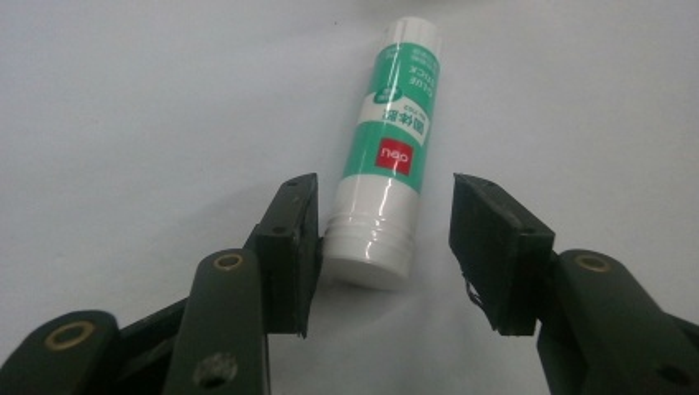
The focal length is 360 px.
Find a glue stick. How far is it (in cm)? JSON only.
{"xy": [370, 234], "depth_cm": 9.6}
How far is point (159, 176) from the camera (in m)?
0.118
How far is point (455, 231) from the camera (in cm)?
9.8
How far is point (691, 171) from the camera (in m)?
0.152
